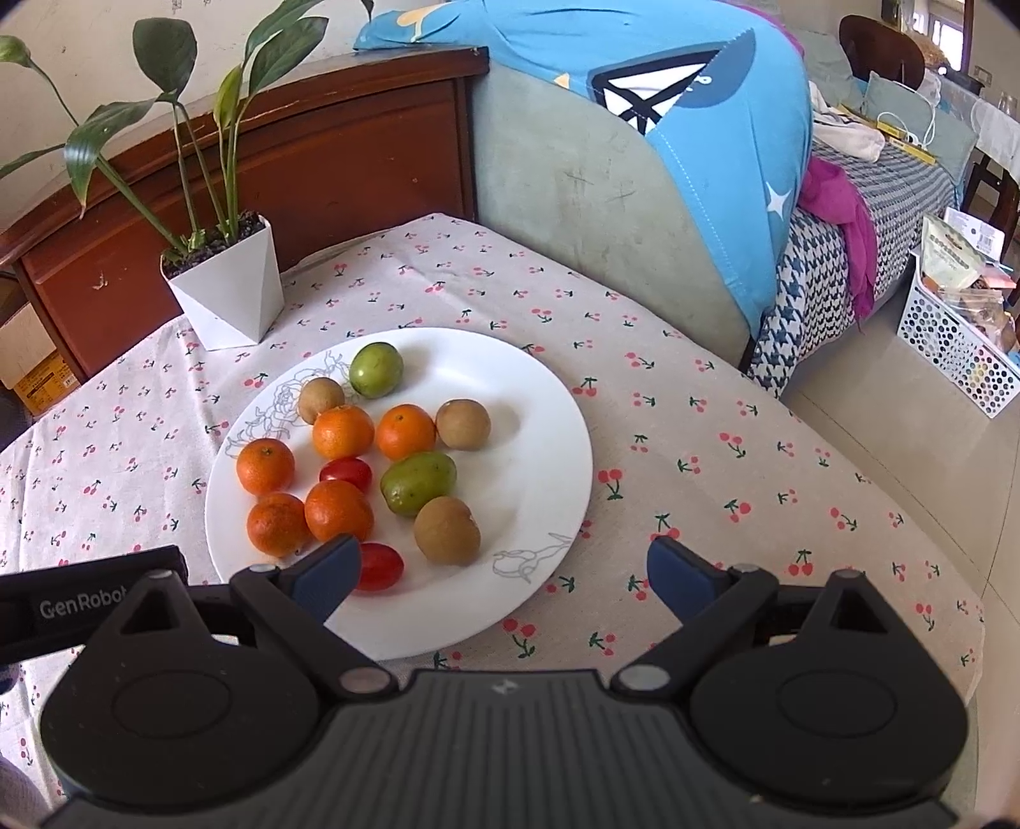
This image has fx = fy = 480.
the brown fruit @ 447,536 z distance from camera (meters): 0.188
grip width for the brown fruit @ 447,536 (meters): 0.026
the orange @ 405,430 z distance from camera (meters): 0.225
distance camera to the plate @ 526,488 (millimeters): 222
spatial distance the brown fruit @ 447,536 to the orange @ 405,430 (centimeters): 6.2
